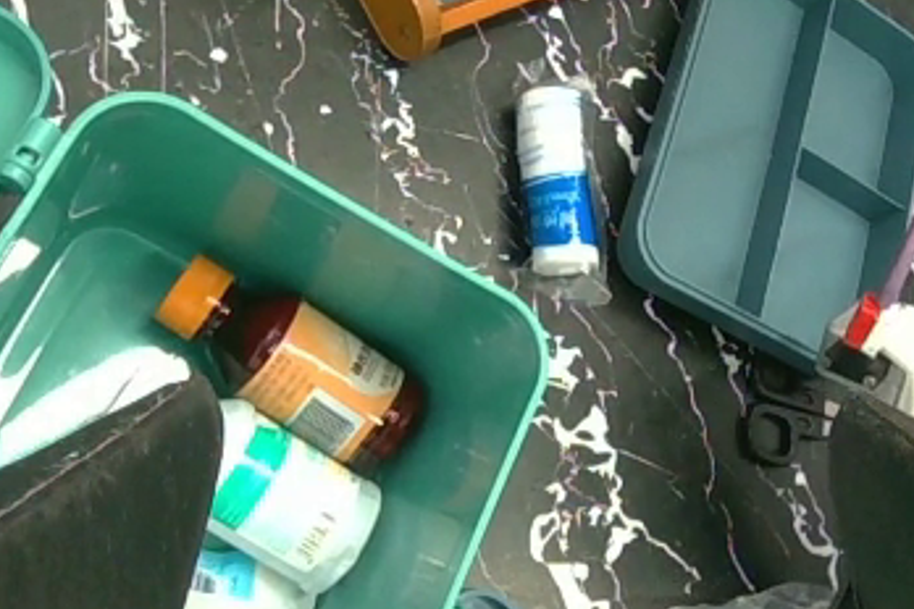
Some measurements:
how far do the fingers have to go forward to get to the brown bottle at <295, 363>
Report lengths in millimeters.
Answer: ~131 millimeters
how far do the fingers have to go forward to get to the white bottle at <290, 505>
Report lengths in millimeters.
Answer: ~86 millimeters
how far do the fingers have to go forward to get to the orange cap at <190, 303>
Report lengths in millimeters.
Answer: ~146 millimeters
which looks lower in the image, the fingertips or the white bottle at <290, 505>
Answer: the white bottle at <290, 505>
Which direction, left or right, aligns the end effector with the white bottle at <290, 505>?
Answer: left
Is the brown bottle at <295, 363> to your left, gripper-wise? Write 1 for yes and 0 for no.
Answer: 1
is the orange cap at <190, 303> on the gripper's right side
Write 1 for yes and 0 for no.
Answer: 0
